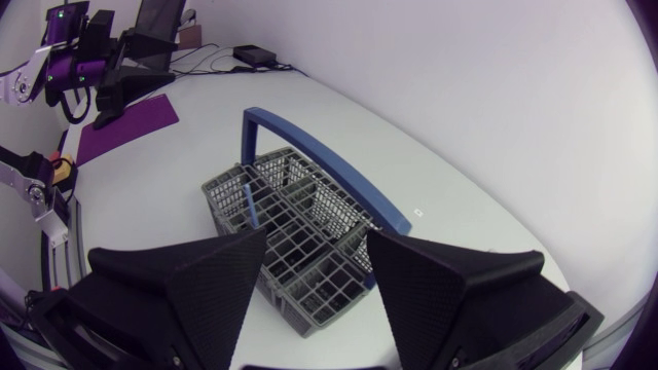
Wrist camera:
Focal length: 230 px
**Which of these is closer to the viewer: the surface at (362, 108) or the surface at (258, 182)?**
Weighing the surface at (362, 108) against the surface at (258, 182) for camera distance, the nearer is the surface at (258, 182).

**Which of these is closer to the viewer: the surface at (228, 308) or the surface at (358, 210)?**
Weighing the surface at (228, 308) against the surface at (358, 210) for camera distance, the nearer is the surface at (228, 308).

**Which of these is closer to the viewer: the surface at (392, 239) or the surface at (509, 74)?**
Weighing the surface at (392, 239) against the surface at (509, 74) for camera distance, the nearer is the surface at (392, 239).

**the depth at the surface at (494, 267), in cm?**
The z-distance from the camera to the surface at (494, 267) is 4.5cm.

